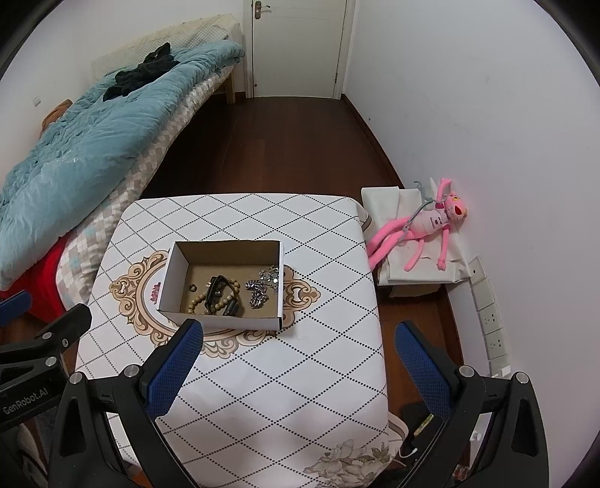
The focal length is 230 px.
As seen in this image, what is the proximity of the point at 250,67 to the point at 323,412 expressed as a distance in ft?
7.754

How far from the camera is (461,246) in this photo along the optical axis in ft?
2.237

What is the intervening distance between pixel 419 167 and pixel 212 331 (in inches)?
41.31

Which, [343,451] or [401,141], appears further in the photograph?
[401,141]

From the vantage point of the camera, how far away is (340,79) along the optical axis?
171.6cm

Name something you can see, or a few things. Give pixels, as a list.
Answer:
- slippery silver chain (258, 293)

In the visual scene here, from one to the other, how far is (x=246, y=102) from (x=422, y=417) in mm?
2525

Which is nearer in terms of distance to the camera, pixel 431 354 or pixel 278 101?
pixel 431 354

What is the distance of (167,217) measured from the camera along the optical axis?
447 mm

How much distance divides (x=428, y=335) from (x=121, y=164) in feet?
3.870

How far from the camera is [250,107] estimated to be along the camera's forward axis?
1.720m

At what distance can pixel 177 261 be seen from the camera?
1.123 feet

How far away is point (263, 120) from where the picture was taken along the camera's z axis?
61.75 inches

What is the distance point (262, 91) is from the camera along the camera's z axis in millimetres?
1807

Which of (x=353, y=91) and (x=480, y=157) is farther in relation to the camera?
(x=353, y=91)

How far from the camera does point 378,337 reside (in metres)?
0.342

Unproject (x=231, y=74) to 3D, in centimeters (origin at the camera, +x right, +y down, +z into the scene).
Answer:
(-61.1, -166.6, 158.3)

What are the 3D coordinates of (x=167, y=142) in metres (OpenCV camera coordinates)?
(-0.484, -0.418, 0.682)
